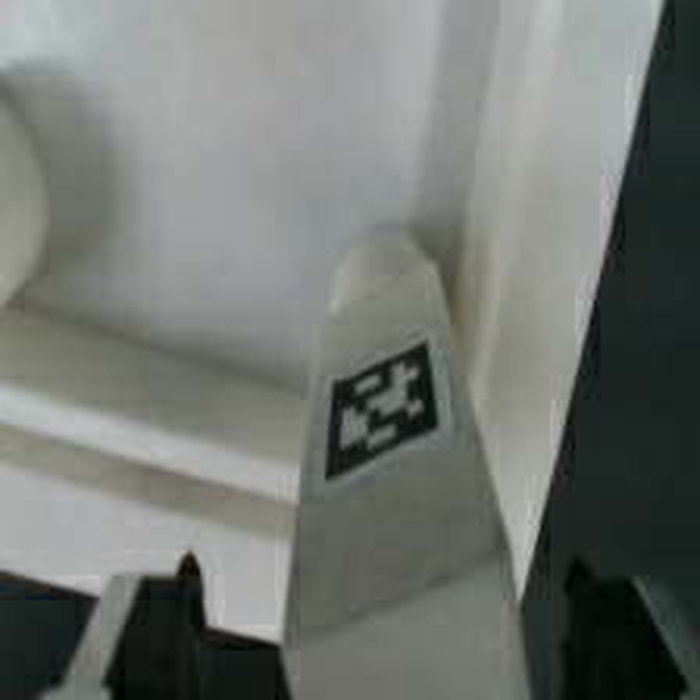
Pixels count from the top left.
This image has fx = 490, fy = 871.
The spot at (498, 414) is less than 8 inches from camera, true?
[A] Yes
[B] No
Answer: [A]
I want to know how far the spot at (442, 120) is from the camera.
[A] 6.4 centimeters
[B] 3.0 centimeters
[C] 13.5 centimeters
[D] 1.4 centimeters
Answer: [C]
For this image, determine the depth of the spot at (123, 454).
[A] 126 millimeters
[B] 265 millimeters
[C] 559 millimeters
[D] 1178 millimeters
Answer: [A]
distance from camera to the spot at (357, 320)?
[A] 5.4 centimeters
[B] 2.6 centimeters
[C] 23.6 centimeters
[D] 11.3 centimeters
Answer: [D]
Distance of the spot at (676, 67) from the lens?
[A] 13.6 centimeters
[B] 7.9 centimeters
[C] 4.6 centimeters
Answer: [A]
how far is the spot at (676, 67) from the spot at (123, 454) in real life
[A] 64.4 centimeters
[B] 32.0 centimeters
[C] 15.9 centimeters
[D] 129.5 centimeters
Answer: [C]
